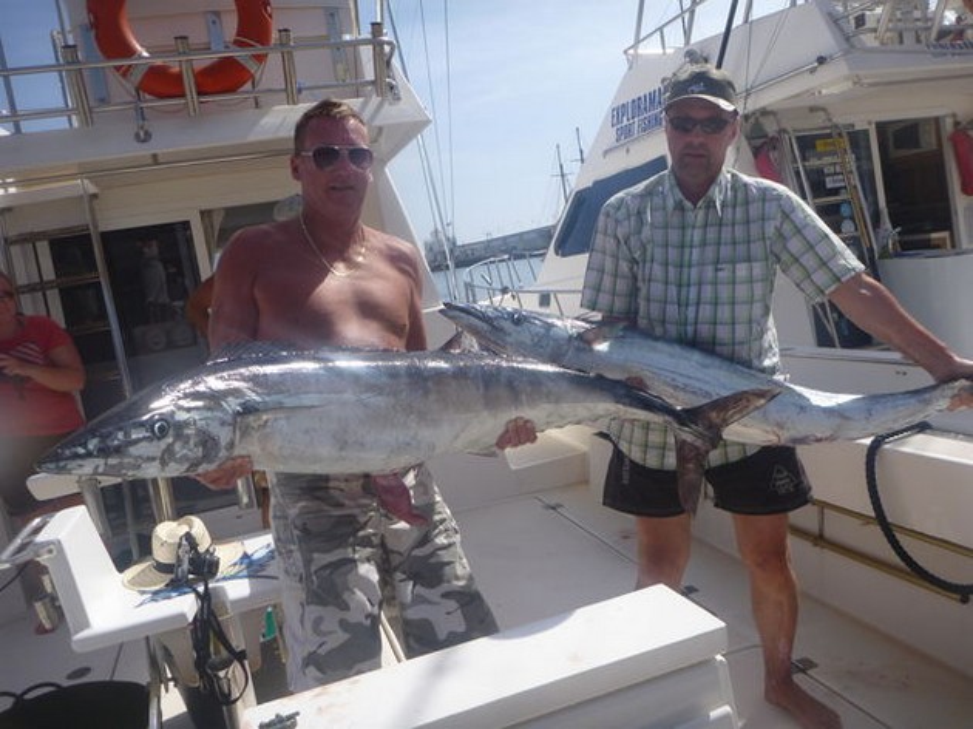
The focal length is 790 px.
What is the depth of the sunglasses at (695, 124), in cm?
185.0
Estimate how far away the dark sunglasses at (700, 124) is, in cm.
185.0
